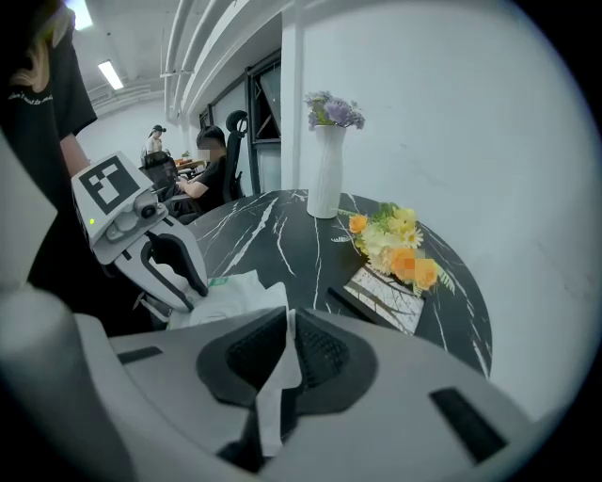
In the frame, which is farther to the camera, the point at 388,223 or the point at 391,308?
the point at 388,223

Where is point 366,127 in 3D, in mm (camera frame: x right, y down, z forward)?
(277, -440, 436)

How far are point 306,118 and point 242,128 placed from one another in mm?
648

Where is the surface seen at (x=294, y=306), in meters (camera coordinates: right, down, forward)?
(-0.001, 0.096, 0.193)

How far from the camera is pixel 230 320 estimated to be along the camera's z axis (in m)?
0.08

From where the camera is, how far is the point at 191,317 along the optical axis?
125mm

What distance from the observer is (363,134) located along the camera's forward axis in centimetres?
45.7

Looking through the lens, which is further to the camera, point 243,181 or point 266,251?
point 243,181

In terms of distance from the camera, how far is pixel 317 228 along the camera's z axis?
0.36 m

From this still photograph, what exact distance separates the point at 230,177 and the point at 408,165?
106.8 cm

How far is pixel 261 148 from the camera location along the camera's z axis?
56.74 inches

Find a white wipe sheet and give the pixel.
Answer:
(274, 381)

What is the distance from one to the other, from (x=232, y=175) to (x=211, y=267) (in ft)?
3.22

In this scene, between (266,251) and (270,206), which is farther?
(270,206)

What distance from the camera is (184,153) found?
7.343ft

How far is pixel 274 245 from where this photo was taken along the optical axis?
11.86 inches

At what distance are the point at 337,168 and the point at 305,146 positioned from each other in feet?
1.63

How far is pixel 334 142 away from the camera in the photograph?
0.955 ft
